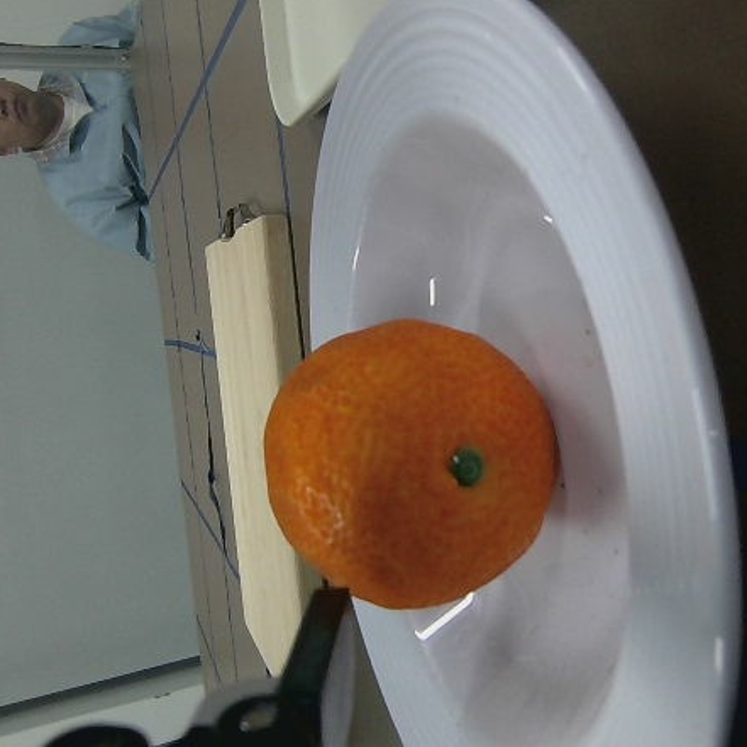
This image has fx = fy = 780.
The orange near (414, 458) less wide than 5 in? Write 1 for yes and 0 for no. 1
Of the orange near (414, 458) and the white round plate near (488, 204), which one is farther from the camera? white round plate
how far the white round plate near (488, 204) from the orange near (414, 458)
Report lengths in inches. 2.8
